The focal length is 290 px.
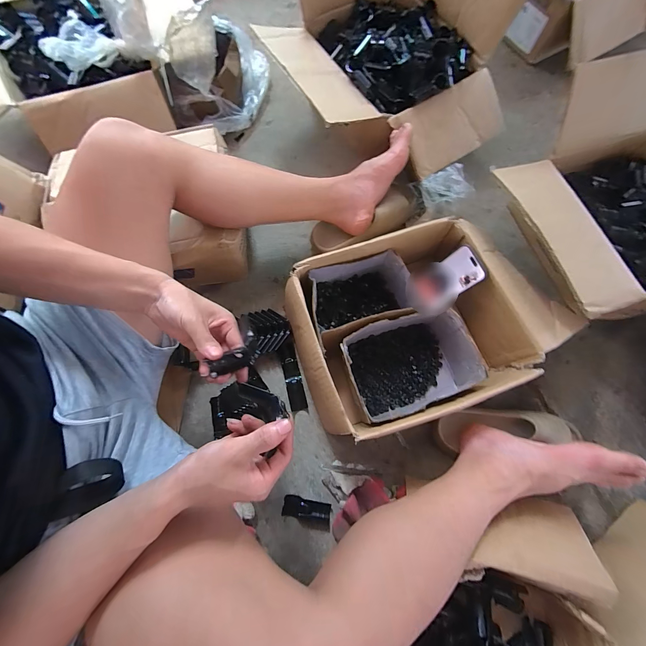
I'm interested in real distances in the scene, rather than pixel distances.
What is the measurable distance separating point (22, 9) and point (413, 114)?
36.98 inches

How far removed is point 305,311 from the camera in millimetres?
481

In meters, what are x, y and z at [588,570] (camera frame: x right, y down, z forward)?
(0.351, 0.327, 0.388)

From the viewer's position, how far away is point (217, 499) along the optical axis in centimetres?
29.5

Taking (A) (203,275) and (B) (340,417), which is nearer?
(B) (340,417)

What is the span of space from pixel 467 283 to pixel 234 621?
543 millimetres

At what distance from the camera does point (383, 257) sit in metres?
0.540

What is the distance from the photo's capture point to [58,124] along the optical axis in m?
0.627

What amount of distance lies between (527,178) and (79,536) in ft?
2.665

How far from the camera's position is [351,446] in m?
0.539

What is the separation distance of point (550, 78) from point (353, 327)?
90.8cm

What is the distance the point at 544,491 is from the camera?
0.415 m

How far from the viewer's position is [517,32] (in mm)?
781

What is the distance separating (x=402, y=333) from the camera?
56.2cm

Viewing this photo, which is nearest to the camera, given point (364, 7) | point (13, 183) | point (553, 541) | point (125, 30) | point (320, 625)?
point (320, 625)

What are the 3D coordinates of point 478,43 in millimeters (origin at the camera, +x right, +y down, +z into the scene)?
(332, -594, 625)

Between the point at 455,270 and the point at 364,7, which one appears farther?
the point at 364,7

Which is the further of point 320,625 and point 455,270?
point 455,270

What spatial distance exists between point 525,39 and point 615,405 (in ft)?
3.109

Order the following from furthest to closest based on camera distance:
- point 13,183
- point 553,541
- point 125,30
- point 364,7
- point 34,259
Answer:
point 364,7
point 125,30
point 13,183
point 553,541
point 34,259

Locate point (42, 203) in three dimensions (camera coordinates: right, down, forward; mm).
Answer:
(-501, -213, 525)

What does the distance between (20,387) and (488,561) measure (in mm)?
599

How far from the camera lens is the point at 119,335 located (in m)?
0.436
